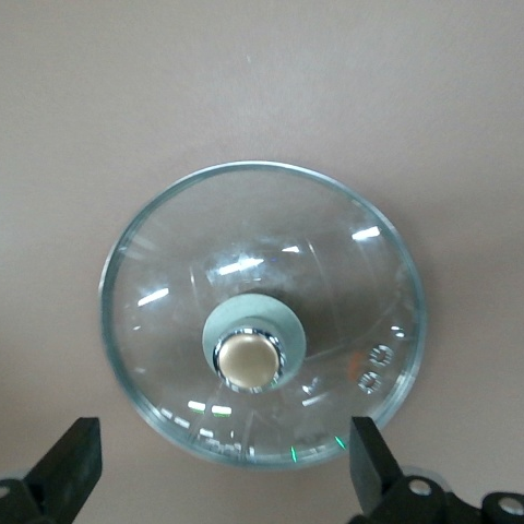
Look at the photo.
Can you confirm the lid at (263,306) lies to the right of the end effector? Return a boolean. True
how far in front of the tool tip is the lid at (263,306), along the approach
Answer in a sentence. For the fingertips to be even with the lid at (263,306), the arm must advance 114 millimeters.
